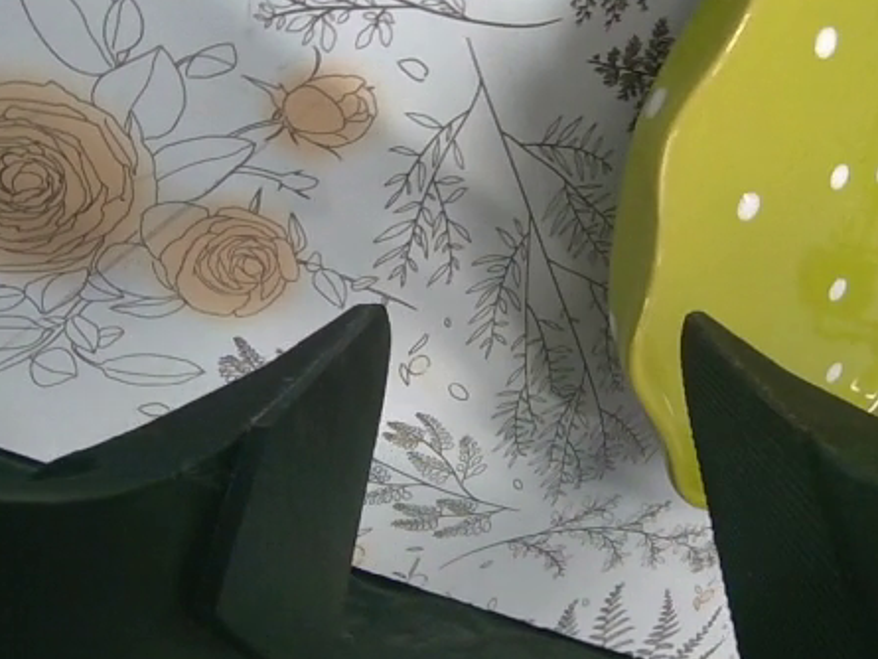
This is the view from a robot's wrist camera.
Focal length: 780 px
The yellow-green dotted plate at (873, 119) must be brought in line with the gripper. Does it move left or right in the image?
Left
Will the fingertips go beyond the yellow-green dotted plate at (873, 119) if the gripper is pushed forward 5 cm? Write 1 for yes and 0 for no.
0
